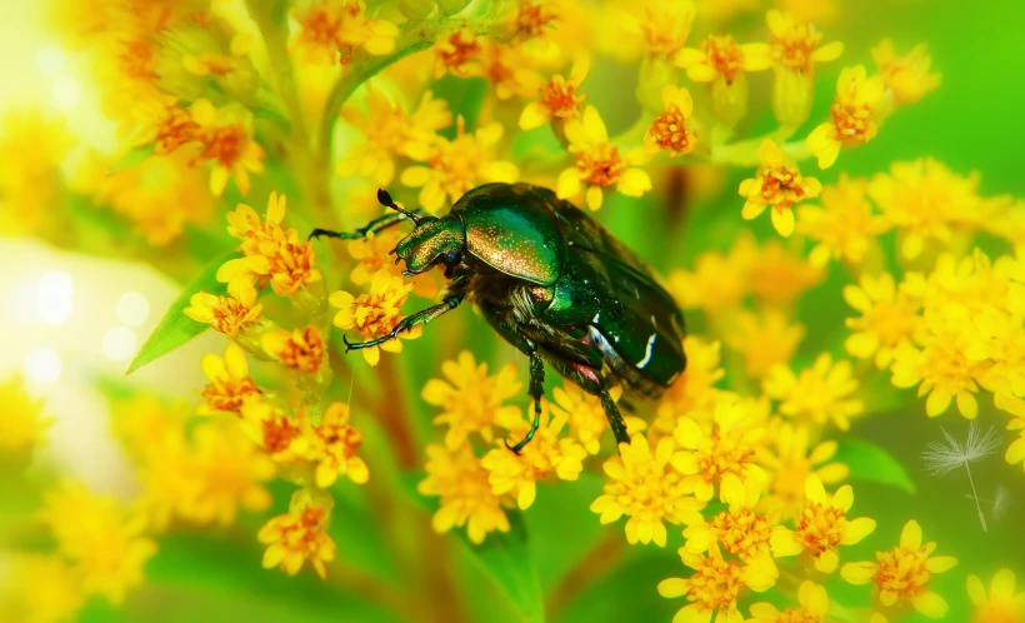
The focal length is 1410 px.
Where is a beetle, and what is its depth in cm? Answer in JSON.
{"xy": [546, 292], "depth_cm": 8.0}
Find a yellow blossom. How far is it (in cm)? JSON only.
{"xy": [905, 573], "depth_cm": 7.6}
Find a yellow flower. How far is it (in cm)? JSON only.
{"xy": [459, 167], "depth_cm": 8.2}
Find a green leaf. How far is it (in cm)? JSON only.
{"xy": [178, 318], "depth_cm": 7.2}
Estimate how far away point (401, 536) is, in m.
0.091
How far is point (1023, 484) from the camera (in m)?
0.085
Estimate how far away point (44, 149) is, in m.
0.094
